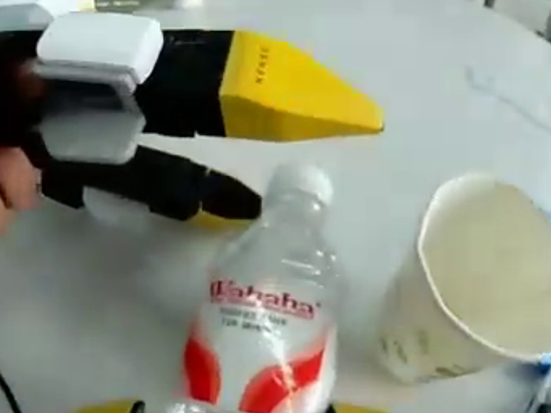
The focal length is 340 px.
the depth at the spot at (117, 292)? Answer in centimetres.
Around 15.6cm
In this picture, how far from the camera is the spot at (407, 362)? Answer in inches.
Around 4.6in
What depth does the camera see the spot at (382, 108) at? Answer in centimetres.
Around 26.7cm
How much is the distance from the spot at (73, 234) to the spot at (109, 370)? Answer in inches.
Around 3.4in
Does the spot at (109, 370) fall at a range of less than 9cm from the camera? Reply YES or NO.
NO
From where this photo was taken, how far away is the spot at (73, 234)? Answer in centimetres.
Around 17.7cm
